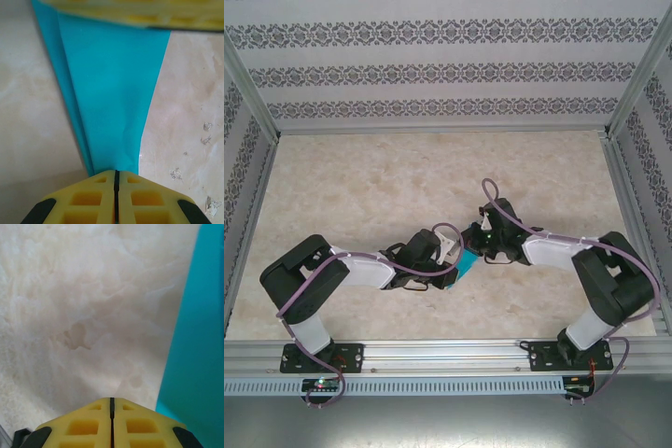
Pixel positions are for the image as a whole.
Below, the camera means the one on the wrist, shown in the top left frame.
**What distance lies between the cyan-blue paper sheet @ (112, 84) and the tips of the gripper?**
~5.0 cm

